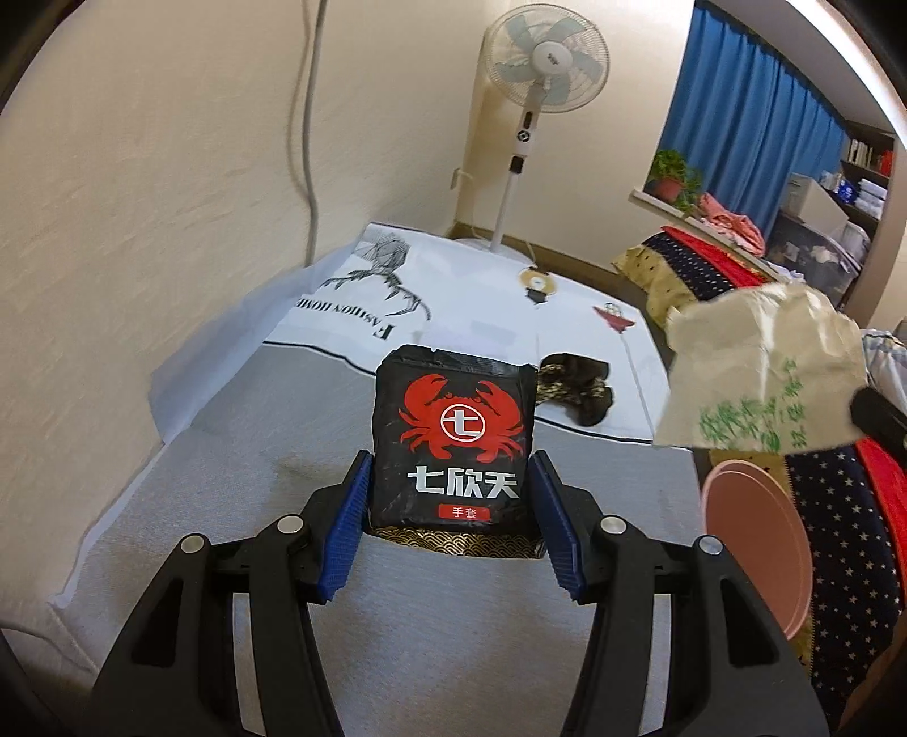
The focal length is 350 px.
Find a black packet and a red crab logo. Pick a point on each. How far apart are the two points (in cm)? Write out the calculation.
Black packet: at (452, 420), depth: about 12.6 cm
Red crab logo: at (486, 420), depth: about 12.9 cm
Offset across the image: about 1.3 cm
Depth offset = 12.9 - 12.6 = 0.3 cm
Straight-line distance = sqrt(offset across the image^2 + depth offset^2) = sqrt(1.3^2 + 0.3^2) = 1.3 cm
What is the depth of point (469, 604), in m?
0.180
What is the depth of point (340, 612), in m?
0.159
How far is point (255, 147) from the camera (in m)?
0.209
